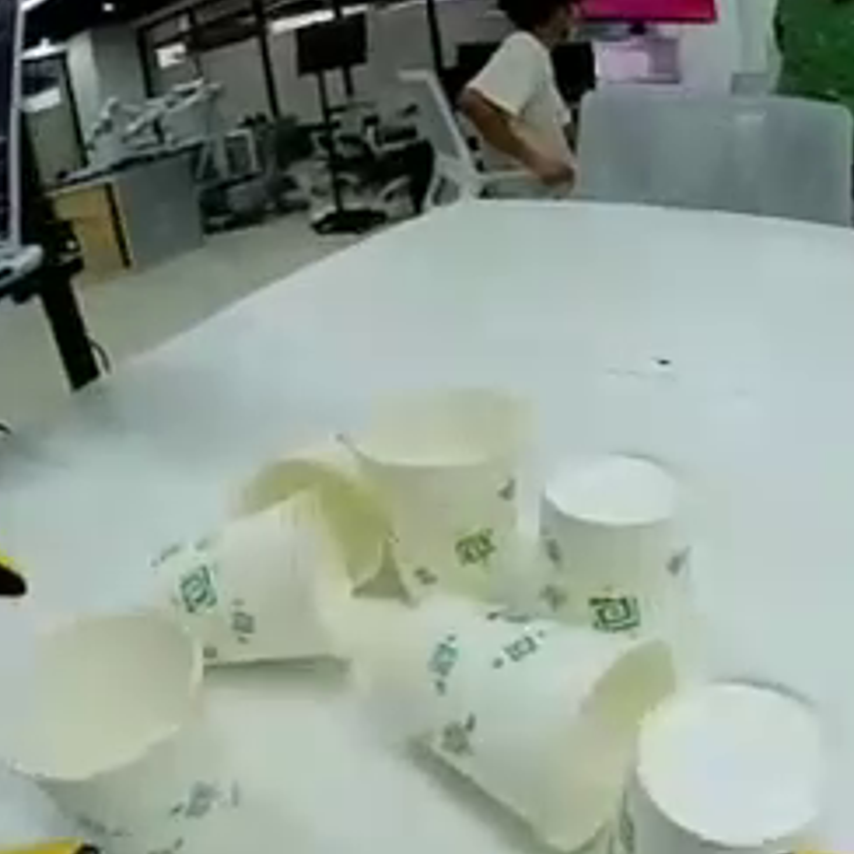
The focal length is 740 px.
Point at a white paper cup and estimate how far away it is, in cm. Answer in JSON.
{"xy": [323, 470], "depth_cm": 33.2}
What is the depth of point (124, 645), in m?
0.232
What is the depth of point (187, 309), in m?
3.288
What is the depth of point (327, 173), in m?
4.767
